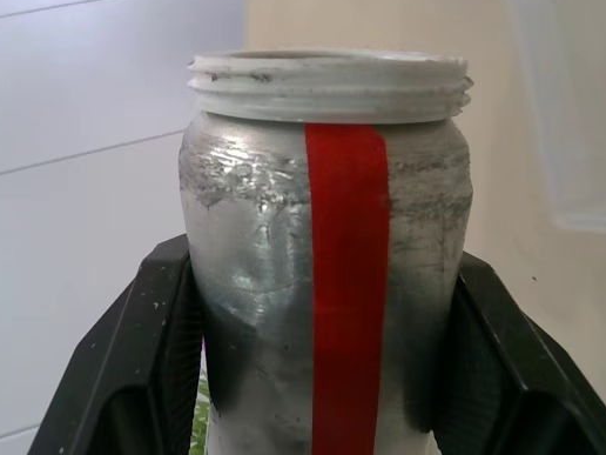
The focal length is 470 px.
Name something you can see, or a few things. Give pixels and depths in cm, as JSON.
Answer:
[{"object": "jar", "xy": [328, 271], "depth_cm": 6.1}]

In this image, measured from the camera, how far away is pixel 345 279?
6.2 centimetres

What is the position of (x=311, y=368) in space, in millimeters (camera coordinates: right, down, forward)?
(1, 20, 67)

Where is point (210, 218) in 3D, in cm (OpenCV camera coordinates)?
(-1.3, -0.1, 6.5)

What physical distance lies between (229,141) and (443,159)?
2.9cm

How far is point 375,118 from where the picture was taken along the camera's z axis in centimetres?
6.2

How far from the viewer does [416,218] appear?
0.06m

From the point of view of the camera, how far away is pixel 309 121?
6.1cm

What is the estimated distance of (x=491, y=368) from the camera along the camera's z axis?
6.5cm

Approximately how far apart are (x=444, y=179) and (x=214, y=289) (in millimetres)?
36

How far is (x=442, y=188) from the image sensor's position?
6.4 cm

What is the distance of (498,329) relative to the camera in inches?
2.61

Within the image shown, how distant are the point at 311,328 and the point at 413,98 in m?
0.03

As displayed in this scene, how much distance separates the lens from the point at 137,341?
2.41 inches
